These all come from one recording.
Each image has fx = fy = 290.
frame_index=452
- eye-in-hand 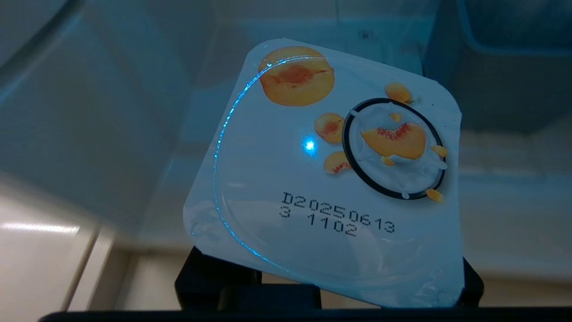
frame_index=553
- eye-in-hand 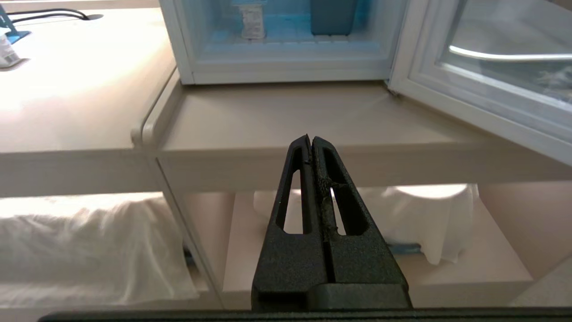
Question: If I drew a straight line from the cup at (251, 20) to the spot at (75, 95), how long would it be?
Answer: Straight line: 335 mm.

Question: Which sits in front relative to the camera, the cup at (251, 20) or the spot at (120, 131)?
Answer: The spot at (120, 131) is in front.

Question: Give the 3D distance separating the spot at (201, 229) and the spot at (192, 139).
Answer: Looks like 246 mm.

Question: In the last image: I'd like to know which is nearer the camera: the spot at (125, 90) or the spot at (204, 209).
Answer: Going with the spot at (125, 90).

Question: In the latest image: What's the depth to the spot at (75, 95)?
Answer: That's 505 mm.

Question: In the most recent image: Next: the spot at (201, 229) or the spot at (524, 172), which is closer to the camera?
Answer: Looks like the spot at (524, 172).

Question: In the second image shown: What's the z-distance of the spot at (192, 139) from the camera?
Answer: Depth: 411 mm.

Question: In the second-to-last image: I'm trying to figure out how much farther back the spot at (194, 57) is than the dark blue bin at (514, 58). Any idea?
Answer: It's 98 mm farther away.

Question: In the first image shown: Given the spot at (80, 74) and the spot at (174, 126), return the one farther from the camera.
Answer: The spot at (174, 126) is the more distant one.

